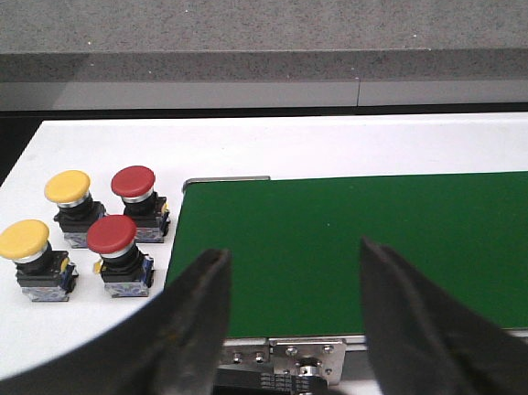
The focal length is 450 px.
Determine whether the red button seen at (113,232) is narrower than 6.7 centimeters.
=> Yes.
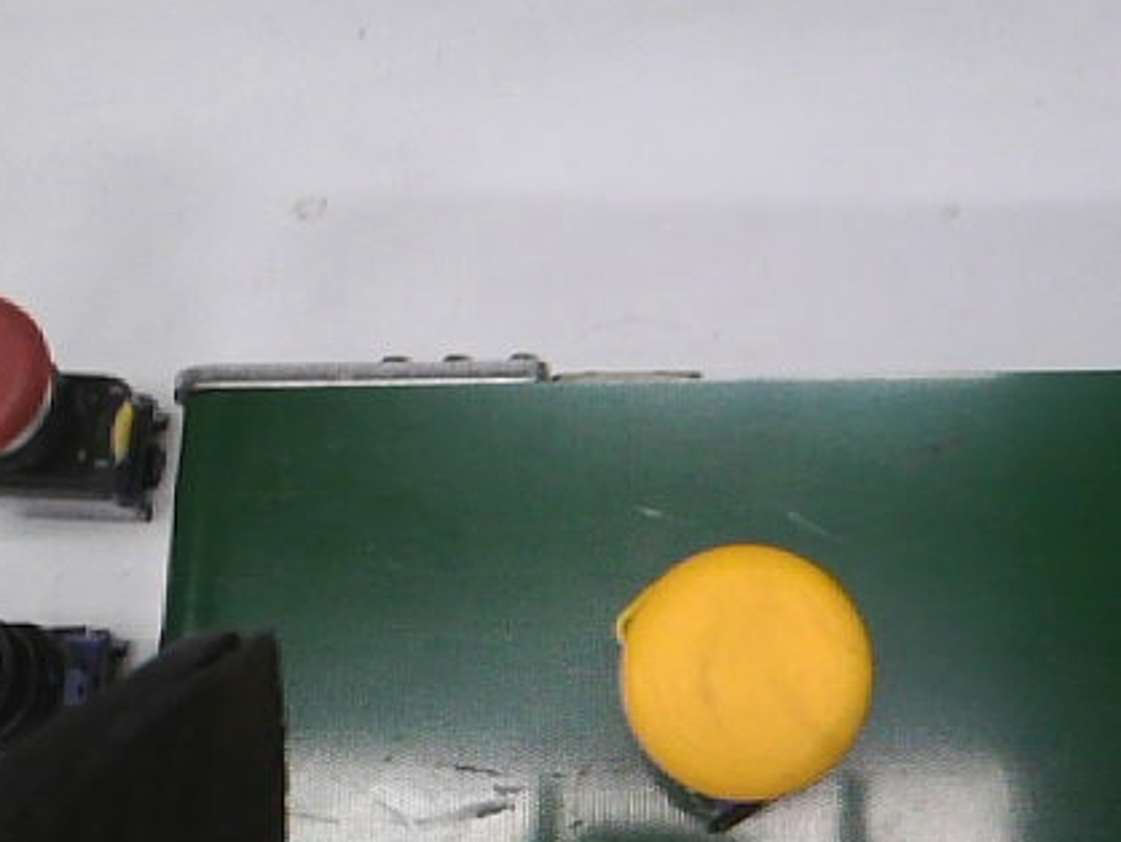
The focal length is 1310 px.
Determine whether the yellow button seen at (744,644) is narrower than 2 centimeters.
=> No.
